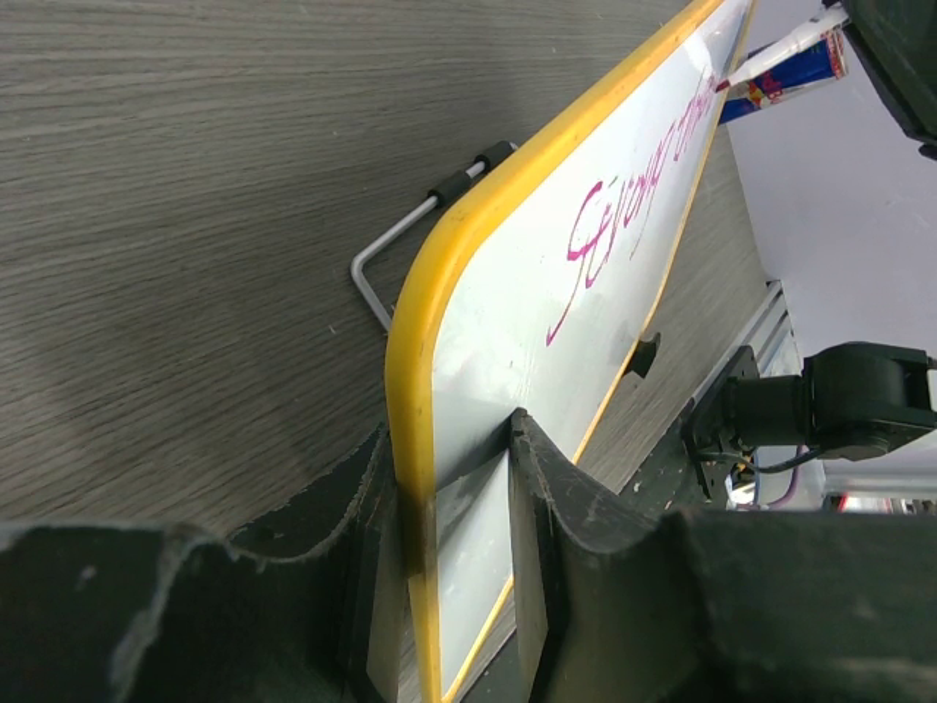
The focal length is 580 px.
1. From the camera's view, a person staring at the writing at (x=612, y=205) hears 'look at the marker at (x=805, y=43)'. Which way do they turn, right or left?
right
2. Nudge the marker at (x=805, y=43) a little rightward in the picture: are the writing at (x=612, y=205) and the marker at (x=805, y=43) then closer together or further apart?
further apart
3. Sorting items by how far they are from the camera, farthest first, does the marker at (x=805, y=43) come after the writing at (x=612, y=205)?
no
